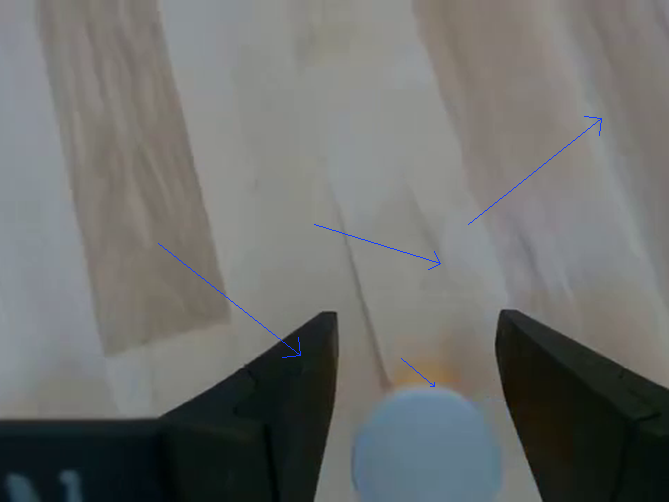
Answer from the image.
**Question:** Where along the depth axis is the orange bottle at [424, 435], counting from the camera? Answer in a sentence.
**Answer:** The photo places the orange bottle at [424, 435] at a depth of 82mm.

